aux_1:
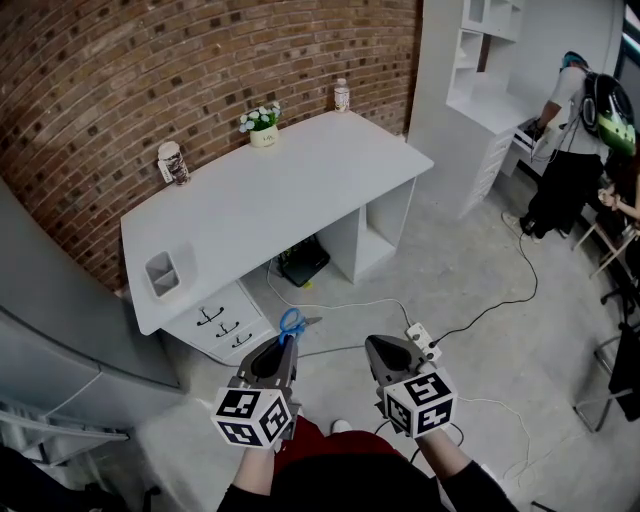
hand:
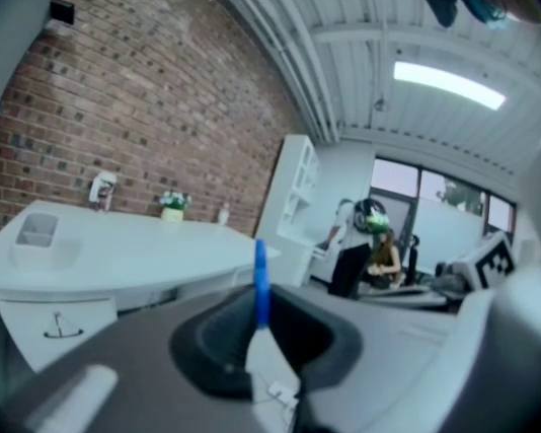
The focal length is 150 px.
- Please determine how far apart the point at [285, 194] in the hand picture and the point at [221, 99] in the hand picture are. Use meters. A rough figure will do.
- 1.1 metres.
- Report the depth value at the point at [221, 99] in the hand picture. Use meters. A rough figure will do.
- 0.9 metres.
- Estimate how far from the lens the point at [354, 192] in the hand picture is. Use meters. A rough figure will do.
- 2.5 metres.
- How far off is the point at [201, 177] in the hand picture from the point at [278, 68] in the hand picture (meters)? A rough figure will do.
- 1.5 metres.
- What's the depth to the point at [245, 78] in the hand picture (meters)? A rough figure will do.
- 1.0 metres.
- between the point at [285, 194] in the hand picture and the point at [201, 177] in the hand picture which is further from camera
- The point at [285, 194] in the hand picture.
